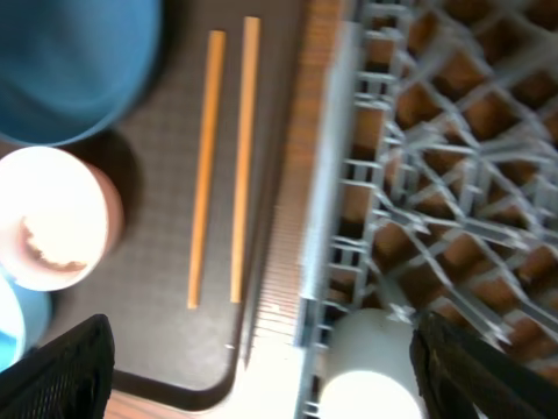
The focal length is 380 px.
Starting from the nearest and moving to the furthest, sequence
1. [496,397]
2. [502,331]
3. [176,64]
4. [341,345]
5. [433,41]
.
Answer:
[496,397]
[502,331]
[341,345]
[433,41]
[176,64]

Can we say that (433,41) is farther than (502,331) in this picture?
Yes

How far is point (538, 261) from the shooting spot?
296 millimetres

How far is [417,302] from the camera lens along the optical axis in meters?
0.310

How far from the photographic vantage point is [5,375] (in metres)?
0.061

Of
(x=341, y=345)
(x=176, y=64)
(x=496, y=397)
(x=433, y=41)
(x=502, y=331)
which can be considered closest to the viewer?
(x=496, y=397)

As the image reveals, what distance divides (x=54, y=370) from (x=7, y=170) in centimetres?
30.6

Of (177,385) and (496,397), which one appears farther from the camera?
(177,385)

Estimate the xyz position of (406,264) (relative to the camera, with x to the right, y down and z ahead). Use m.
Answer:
(0.099, 0.043, 0.301)

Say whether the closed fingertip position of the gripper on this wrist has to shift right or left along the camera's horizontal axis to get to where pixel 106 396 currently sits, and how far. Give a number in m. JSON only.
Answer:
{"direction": "left", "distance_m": 0.037}

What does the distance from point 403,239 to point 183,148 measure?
0.655 ft

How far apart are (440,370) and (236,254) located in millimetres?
252

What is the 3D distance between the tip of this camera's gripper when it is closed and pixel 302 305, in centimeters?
13.4

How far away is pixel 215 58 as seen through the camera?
0.316m

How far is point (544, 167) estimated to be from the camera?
28.1cm

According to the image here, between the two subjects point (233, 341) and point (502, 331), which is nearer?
point (502, 331)

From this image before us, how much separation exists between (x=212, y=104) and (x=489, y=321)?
0.837 feet

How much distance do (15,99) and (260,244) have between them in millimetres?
263

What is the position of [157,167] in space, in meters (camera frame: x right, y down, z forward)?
(-0.109, -0.038, 0.331)

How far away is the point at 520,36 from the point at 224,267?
285 mm

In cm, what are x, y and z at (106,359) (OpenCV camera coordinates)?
(-4.2, 3.6, 8.9)

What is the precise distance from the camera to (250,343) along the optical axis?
0.329 m

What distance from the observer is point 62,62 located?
33.4cm

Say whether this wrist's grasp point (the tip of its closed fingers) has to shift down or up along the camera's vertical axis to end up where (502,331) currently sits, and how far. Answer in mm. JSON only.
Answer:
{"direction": "down", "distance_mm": 34}

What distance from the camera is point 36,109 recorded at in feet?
1.097

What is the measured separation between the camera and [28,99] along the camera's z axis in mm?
336

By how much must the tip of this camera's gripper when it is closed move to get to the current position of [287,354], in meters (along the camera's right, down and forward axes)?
(0.013, 0.090, 0.231)
